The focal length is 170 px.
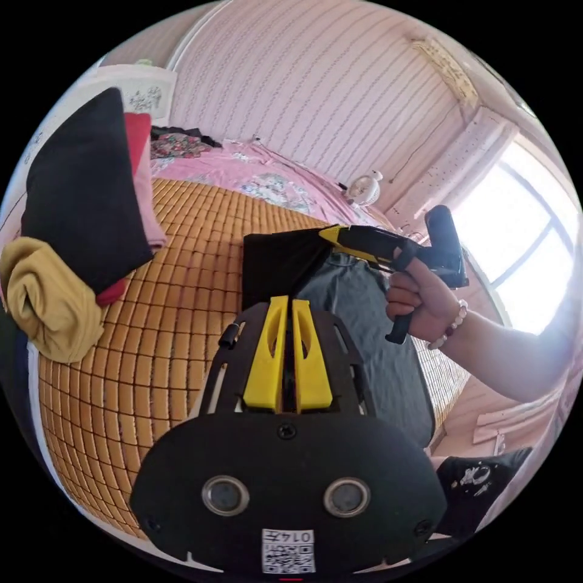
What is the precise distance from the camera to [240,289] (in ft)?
0.908

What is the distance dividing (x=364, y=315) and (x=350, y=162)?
1528 mm

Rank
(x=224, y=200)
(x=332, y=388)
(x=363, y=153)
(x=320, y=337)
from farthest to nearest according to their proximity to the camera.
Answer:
(x=363, y=153) → (x=224, y=200) → (x=320, y=337) → (x=332, y=388)

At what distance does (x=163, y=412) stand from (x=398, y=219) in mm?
2235

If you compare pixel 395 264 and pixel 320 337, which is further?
pixel 395 264

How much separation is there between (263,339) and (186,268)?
239 mm

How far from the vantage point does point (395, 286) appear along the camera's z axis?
17.3 cm

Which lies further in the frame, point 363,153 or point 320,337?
point 363,153

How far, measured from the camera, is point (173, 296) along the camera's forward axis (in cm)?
21.4

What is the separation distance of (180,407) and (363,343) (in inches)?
13.55

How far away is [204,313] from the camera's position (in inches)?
8.90

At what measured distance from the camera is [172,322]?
195 millimetres

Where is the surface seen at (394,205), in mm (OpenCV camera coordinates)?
(1190, -1095, 1660)

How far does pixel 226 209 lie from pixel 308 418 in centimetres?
46.5

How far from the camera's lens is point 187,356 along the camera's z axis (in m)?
0.183

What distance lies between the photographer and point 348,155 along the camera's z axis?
3.784 feet

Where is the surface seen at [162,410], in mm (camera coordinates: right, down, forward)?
(-149, 128, 133)

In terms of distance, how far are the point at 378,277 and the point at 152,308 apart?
0.606 m

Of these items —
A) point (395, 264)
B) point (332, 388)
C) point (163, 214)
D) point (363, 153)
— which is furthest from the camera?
point (363, 153)

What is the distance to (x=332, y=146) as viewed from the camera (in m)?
1.075

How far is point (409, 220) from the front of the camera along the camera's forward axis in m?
1.488

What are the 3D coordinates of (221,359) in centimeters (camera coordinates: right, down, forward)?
(-3.4, 2.9, 7.4)

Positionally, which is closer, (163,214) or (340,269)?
(163,214)
